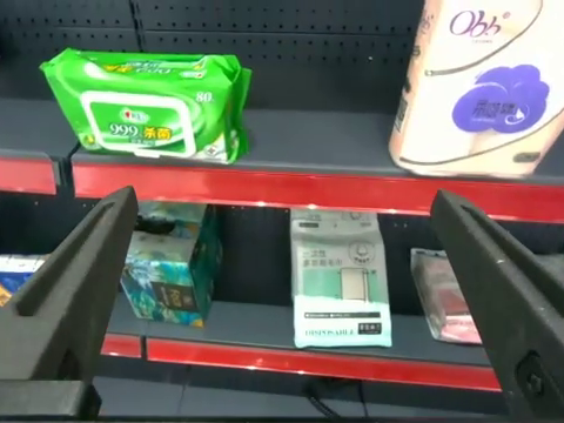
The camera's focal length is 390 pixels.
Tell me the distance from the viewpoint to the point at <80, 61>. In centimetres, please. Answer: About 37.2 centimetres
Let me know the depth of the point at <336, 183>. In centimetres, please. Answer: About 42.3 centimetres
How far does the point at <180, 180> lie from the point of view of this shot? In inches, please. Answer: About 16.7 inches
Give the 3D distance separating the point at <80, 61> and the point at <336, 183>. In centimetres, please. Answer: About 28.7 centimetres
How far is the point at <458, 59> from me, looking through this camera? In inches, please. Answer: About 13.6 inches
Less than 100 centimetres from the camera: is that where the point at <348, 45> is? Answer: Yep
